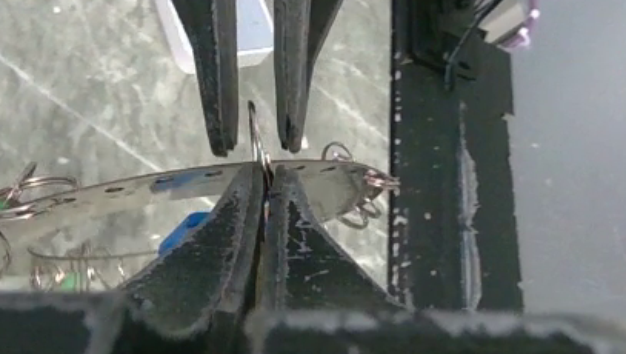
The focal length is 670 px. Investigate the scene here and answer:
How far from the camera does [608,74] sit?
2.218 feet

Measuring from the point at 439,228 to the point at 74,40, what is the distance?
0.29 m

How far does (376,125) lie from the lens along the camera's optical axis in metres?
0.50

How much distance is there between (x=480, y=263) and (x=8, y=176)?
329 millimetres

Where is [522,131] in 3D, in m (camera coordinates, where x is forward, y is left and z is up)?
(0.579, -0.181, 0.040)

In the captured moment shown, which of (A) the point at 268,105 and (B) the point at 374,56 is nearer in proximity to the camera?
(A) the point at 268,105

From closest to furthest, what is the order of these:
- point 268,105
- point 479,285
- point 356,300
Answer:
point 356,300 → point 268,105 → point 479,285

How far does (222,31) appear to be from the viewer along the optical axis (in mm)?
149

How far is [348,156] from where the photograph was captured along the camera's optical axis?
0.48m

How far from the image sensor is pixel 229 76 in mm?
152

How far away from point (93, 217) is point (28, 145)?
5.4 cm

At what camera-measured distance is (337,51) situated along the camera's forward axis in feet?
1.66

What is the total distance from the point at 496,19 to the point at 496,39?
0.062ft

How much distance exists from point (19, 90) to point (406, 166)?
0.27 metres

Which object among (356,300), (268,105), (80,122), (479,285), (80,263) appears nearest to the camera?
(356,300)

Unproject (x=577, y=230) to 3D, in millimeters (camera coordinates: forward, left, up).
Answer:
(572, -223, -44)

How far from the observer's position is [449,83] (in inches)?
20.97

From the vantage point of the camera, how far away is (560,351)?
3.4 cm

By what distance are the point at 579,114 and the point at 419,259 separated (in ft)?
0.84

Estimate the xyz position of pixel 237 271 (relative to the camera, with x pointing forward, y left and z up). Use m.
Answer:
(0.090, 0.010, -0.012)

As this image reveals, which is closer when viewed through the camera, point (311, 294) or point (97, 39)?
point (311, 294)

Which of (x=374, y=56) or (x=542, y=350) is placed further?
(x=374, y=56)

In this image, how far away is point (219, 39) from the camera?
0.486ft
